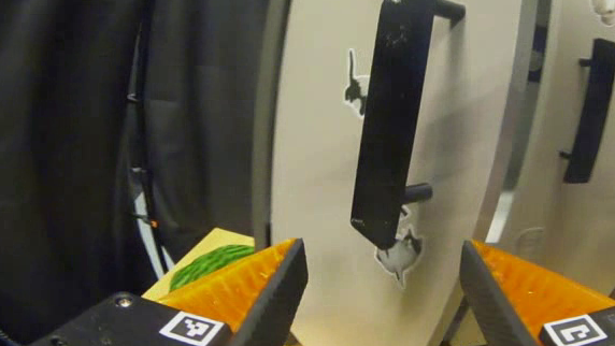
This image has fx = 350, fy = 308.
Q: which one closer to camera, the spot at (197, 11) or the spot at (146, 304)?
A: the spot at (146, 304)
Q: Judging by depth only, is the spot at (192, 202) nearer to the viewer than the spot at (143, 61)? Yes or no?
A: no
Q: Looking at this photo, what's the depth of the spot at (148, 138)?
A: 0.745m
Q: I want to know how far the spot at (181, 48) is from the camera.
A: 0.682m
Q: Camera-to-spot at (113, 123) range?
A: 0.636m
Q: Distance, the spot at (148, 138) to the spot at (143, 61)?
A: 0.193m
